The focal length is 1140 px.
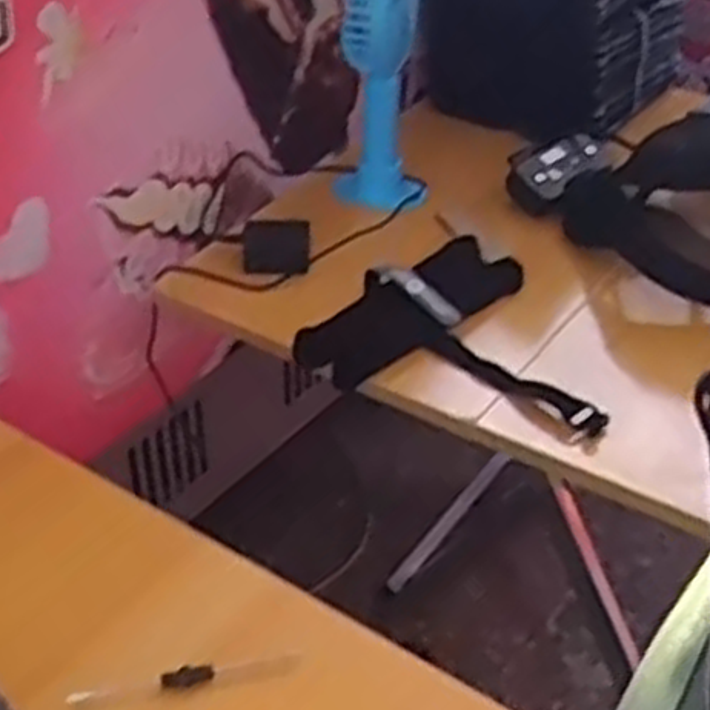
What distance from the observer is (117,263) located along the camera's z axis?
936mm

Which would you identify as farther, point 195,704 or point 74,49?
point 74,49

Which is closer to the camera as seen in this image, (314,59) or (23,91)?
(23,91)

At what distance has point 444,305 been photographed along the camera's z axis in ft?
2.890

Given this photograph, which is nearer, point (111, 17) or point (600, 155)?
point (111, 17)

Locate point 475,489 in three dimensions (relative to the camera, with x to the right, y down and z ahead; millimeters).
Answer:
(147, 165, 1408)

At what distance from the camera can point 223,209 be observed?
3.345 ft

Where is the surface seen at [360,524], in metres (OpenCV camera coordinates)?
(0.006, 0.222, 1.489)

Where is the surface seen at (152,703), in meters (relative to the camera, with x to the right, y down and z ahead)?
(-0.101, 0.173, 0.560)

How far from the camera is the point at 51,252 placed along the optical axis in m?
0.868

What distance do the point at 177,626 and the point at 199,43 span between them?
506mm

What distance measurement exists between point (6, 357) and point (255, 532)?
2.258ft

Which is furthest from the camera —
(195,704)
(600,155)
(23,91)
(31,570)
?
(600,155)

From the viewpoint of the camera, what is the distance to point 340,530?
1.493m

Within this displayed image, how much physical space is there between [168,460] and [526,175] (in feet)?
1.767

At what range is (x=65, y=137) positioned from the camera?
835mm

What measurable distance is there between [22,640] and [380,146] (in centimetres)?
57.5

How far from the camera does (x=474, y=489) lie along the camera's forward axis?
1410 millimetres

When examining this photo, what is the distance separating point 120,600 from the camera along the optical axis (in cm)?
61.0

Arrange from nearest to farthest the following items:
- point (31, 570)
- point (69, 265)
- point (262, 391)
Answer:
point (31, 570) < point (69, 265) < point (262, 391)

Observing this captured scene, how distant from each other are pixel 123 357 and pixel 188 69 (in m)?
0.253

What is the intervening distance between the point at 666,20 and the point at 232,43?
0.476 m

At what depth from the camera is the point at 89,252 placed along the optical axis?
2.977ft
